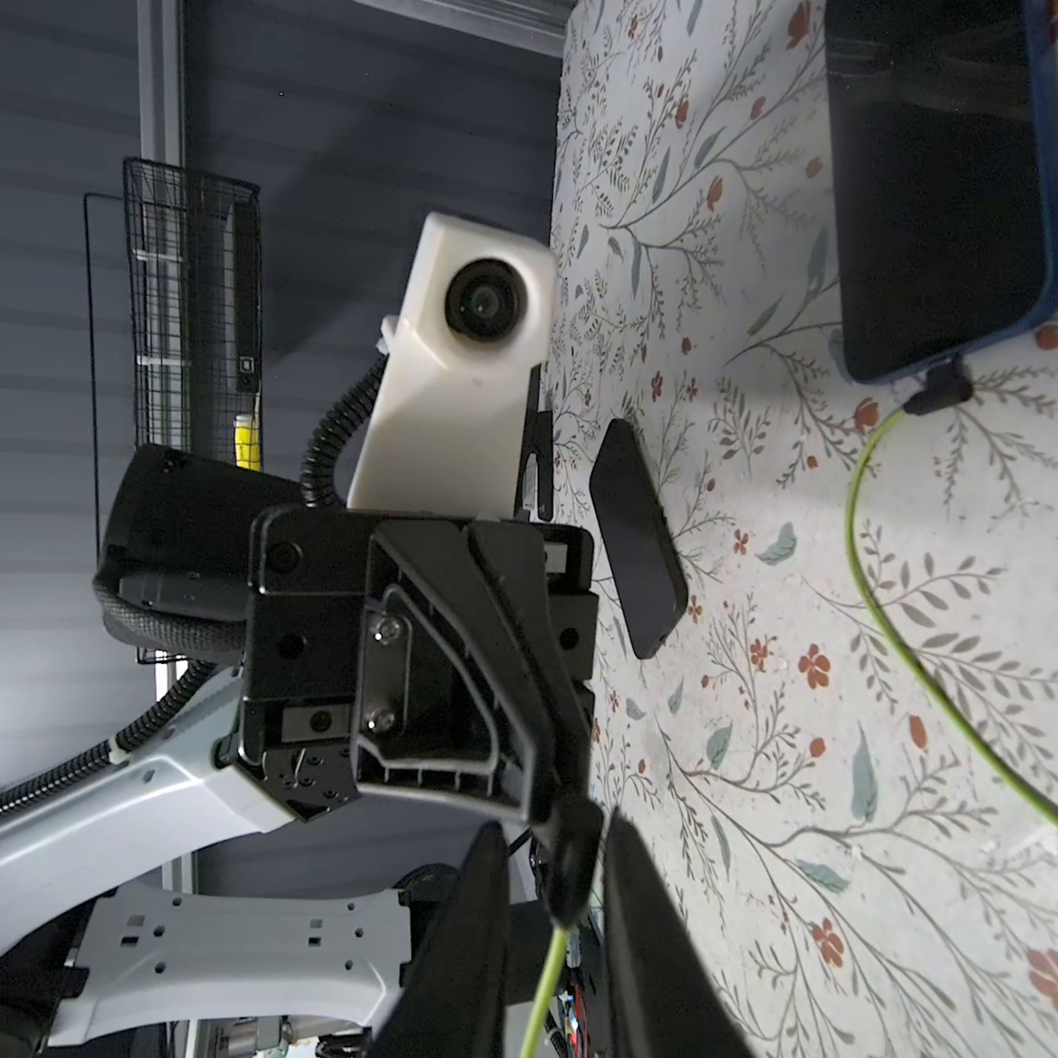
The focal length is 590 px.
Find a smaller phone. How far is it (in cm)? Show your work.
Pixel: (637, 541)
Edge pixels: (606, 429), (665, 636)
Apparent span = √((665 − 606)² + (636 − 429)²) = 215 px
Physical span ≈ 14.6 cm
Distance from the camera = focal length × physical span / apparent span = 590 × 14.6 / 215 = 40.1 cm
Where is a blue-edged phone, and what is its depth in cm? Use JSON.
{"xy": [943, 71], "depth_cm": 17.9}
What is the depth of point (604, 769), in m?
0.44
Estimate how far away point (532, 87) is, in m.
0.65
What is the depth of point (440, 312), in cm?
14.5
